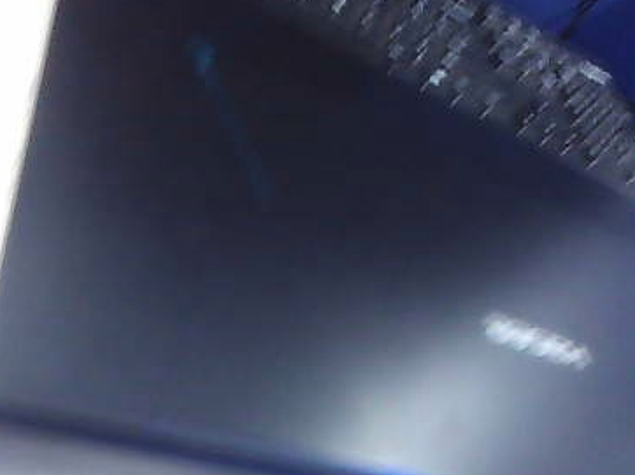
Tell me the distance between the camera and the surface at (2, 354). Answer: about 175 millimetres
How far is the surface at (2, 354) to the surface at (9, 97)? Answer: about 104 millimetres
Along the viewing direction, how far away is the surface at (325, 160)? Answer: about 311 millimetres
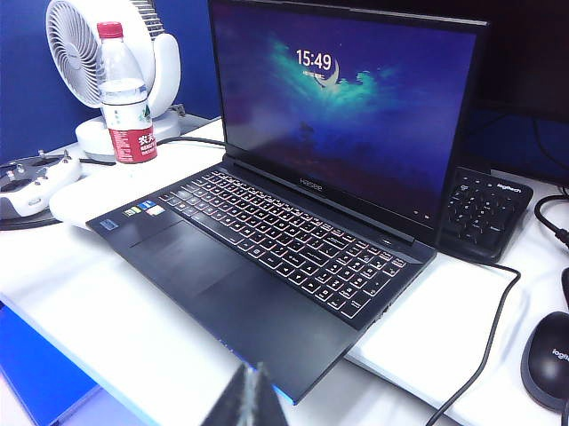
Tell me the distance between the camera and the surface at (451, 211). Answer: about 515 millimetres
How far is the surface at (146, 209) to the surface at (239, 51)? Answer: about 242 millimetres
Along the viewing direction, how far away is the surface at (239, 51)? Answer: about 531 millimetres
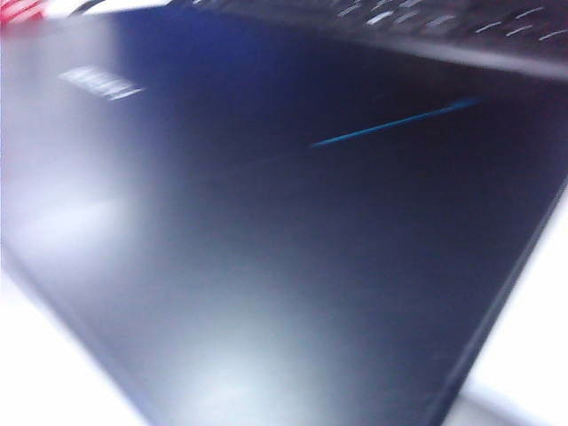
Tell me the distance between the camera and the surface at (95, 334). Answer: about 159 millimetres
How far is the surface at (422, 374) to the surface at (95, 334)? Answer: about 122 millimetres
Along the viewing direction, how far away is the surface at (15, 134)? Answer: about 272 millimetres
